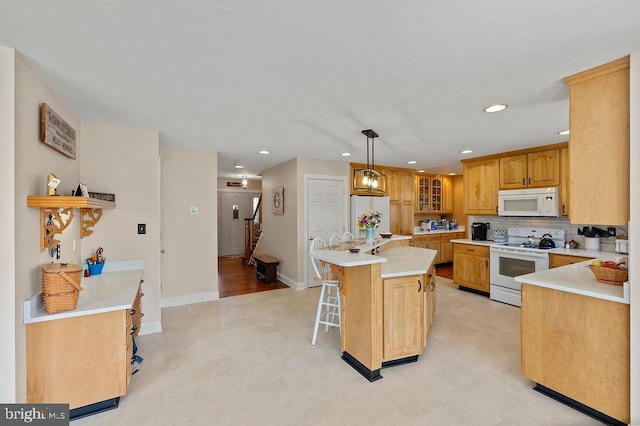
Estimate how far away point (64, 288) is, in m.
1.848
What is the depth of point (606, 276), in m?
2.000
